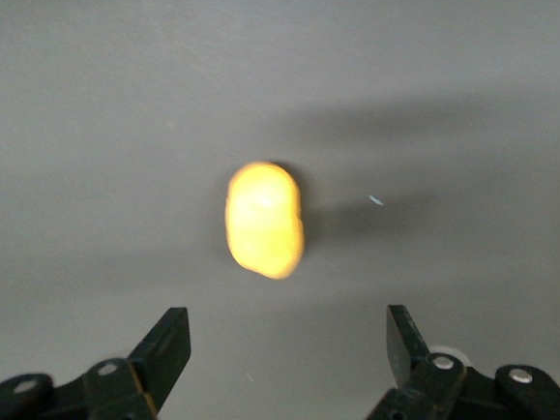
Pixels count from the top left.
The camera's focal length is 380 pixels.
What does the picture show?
It shows a glossy yellow, oval object on a grey surface in front of an open black gripper.

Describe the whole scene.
A bright yellow, rounded, lumpy object rests on a plain grey surface and casts soft shadows to its right. Two black gripper fingers reach in from the bottom corners. A tiny pale fleck also lies on the surface.

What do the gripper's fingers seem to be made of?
They look like black plastic or dark-coated metal, held with silvery screws.

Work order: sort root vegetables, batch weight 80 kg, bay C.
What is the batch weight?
The batch weight is 80 kg.

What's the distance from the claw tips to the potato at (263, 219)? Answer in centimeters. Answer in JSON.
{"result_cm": 12}

